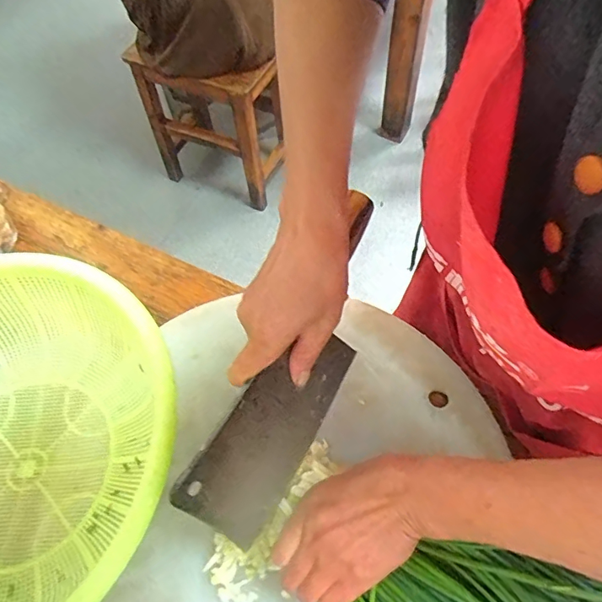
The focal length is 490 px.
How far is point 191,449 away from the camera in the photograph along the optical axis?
0.447 meters

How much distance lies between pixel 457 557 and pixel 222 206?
1444 millimetres

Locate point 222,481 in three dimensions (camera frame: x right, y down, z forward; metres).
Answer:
(-0.054, 0.123, 0.330)

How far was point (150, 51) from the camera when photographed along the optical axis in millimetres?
1168

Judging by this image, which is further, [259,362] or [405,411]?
[405,411]

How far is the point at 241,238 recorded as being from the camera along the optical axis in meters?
1.567

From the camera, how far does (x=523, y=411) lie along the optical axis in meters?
0.393

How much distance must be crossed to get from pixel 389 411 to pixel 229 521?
188mm

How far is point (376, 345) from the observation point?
1.622 ft

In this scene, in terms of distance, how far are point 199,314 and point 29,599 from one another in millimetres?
278

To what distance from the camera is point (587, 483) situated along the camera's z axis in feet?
0.839

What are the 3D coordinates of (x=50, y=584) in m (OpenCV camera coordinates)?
(-0.200, 0.226, 0.386)

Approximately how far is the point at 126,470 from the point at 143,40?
1.147m

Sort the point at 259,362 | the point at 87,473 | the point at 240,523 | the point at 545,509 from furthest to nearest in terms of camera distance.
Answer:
the point at 87,473
the point at 240,523
the point at 259,362
the point at 545,509

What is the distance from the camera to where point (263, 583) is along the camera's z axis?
1.313ft

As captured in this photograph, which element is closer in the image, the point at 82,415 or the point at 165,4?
the point at 82,415

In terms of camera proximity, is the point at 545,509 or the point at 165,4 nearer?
the point at 545,509

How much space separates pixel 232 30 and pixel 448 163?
1115 mm

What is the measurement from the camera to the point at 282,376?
350 mm

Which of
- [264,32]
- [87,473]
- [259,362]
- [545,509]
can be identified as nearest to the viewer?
[545,509]

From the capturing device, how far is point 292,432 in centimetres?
37.5

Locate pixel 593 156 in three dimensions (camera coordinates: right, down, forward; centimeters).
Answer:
(10.4, -5.1, 17.3)

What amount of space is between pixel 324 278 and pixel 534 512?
0.178 metres
